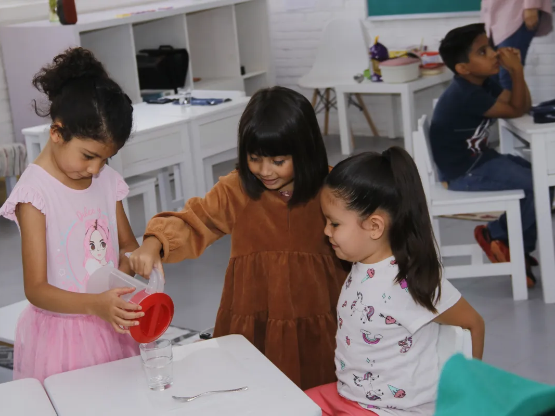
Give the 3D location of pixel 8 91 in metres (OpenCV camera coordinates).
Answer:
(-1.80, -0.78, 5.24)

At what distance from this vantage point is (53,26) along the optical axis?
4829mm

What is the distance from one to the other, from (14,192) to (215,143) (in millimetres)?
2351

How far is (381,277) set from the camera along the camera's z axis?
1.56 metres

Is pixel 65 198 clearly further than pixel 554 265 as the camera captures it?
No

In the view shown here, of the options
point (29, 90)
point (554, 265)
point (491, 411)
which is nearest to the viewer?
point (491, 411)

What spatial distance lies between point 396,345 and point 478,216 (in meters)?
2.20

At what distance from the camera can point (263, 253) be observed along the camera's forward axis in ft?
6.18

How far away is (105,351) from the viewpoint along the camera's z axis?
5.85 feet

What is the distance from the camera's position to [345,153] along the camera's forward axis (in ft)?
19.4

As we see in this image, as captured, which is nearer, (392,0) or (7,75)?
(7,75)

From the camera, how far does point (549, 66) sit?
215 inches

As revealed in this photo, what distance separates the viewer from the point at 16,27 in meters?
5.01

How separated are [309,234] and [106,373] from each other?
630mm

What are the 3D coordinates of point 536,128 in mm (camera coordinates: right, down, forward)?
(996, -306, 3021)

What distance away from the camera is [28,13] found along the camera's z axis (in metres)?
5.45

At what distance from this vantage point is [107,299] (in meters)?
1.41

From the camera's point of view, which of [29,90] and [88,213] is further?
[29,90]

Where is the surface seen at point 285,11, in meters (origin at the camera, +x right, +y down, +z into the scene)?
(0.07, -1.72, 6.84)

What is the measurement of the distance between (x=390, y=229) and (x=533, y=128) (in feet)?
5.51

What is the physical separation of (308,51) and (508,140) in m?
3.26

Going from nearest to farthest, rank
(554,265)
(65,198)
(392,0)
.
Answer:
(65,198) < (554,265) < (392,0)

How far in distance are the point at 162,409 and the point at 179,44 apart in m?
4.97
